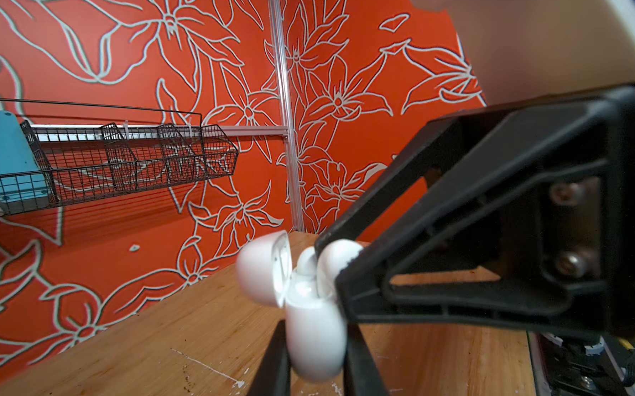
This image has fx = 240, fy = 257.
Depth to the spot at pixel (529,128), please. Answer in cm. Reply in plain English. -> Roughly 6.6 cm.
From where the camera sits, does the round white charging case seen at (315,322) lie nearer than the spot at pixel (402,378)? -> yes
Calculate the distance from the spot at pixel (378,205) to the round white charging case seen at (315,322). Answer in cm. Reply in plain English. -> Roughly 4.8 cm in a straight line.
